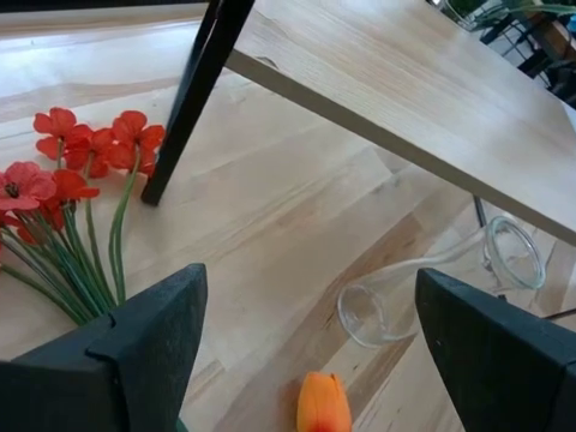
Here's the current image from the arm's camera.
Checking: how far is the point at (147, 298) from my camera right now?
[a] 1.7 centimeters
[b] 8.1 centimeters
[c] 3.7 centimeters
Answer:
b
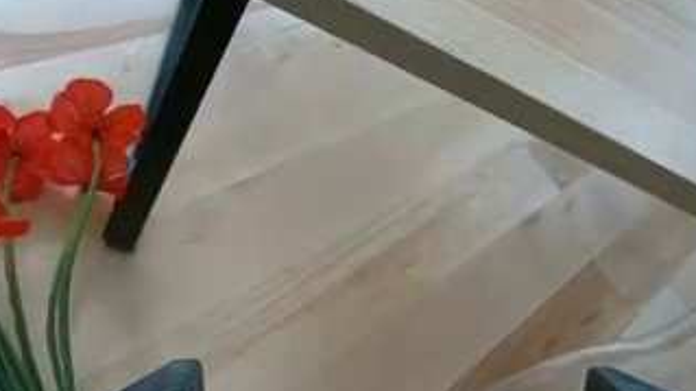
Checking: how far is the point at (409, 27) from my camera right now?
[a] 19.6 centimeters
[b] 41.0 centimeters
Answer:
a
